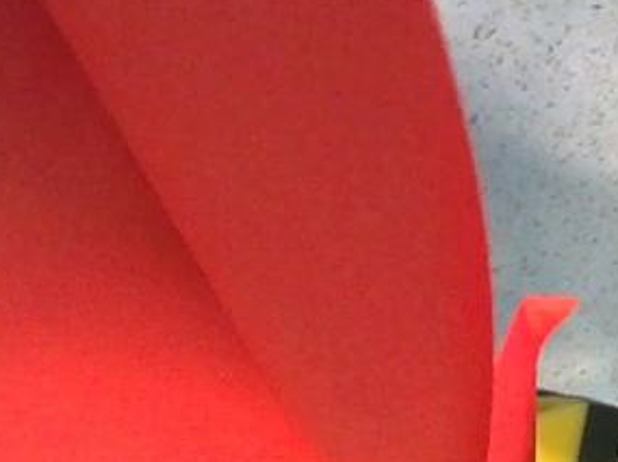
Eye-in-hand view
The spot at [33, 411] nearer to the lens than the spot at [508, 274]? True or false?
Answer:
True
So how far away from us is the spot at [547, 100] in this picture, in m?
Answer:
0.335 metres
i need the depth for the spot at [194, 309]
Give it in m.
Answer:
0.182 metres
The spot at [220, 330] and the spot at [198, 430]: distance, in m?
Answer:
0.022 metres
